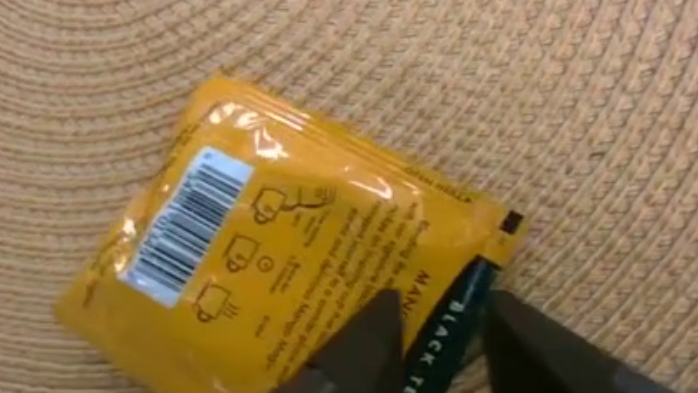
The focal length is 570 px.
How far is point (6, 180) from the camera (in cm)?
13.1
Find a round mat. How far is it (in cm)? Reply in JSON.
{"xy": [630, 72], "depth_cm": 11.2}
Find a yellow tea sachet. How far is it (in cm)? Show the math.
Location: (283, 264)
Opposite edges: (132, 204), (462, 368)
Apparent size = sqrt((462 - 132)**2 + (368 - 204)**2) = 369 px
Physical size ~ 7.1 cm
Distance = focal length * physical size / apparent size = 570 * 7.1 / 369 = 11.0 cm
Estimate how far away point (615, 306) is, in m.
0.106
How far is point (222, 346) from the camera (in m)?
0.103
